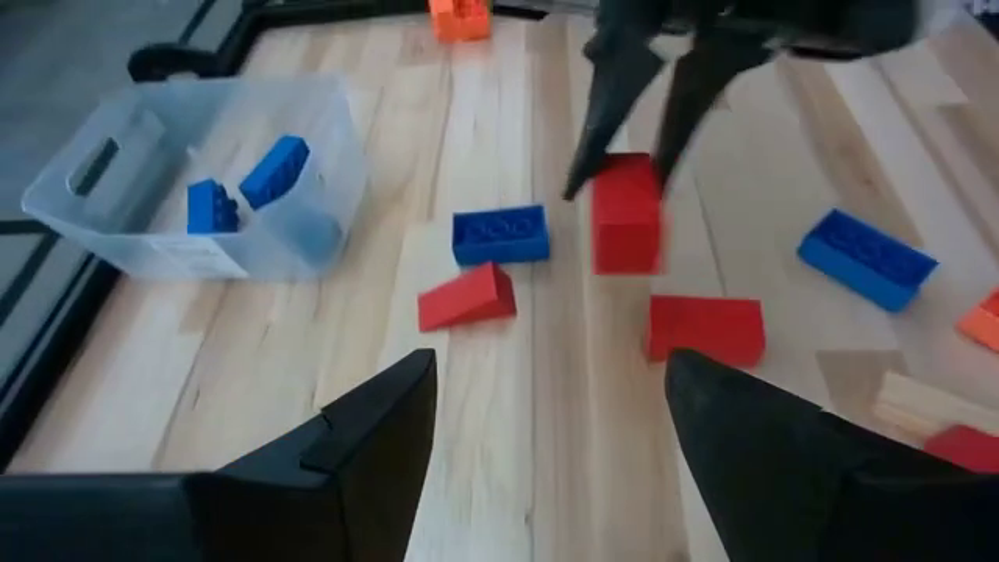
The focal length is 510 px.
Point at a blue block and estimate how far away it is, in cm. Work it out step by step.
Position in the image: (848, 248)
Opposite edges: (849, 286), (881, 233)
Size in pixels = sqrt((881 - 849)^2 + (286 - 233)^2) = 62 px
Actual size: about 3.9 cm
Depth = focal length * actual size / size in pixels = 510 * 3.9 / 62 = 32.1 cm
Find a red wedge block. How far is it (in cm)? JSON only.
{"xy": [626, 217], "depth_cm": 21.7}
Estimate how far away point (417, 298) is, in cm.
34.6
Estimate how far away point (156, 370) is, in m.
0.338
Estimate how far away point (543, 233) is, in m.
0.338
